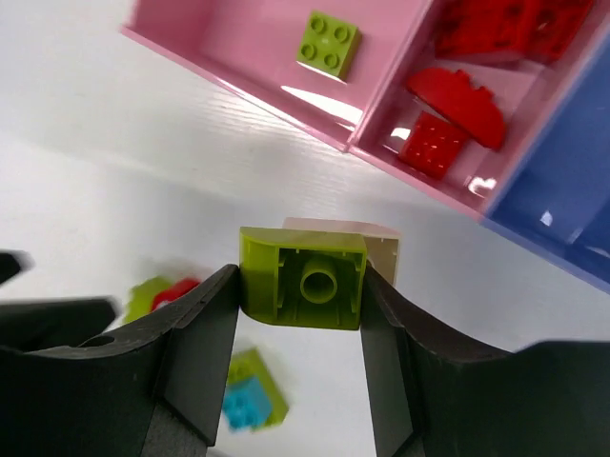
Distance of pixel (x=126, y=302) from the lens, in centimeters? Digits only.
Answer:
34.9
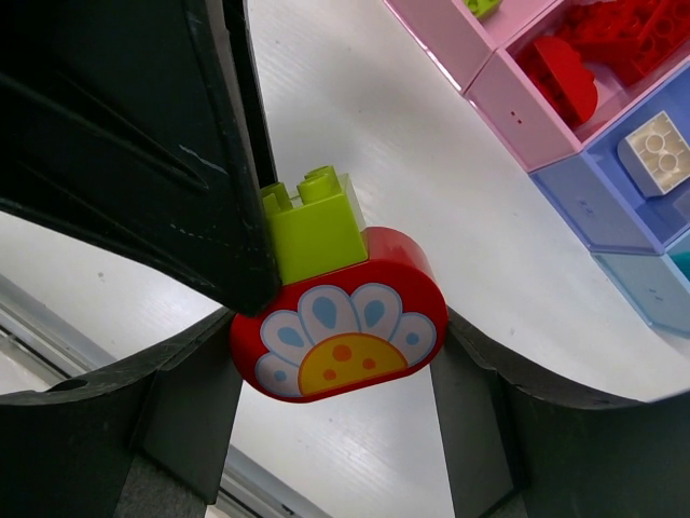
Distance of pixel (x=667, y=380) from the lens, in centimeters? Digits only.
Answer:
31.4
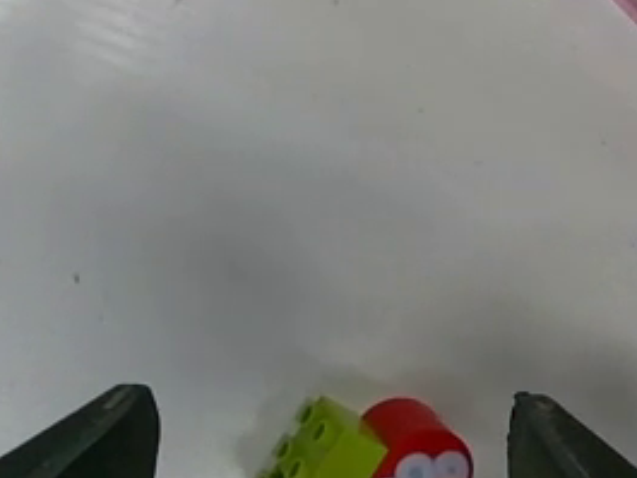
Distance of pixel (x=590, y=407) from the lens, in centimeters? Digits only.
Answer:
38.6
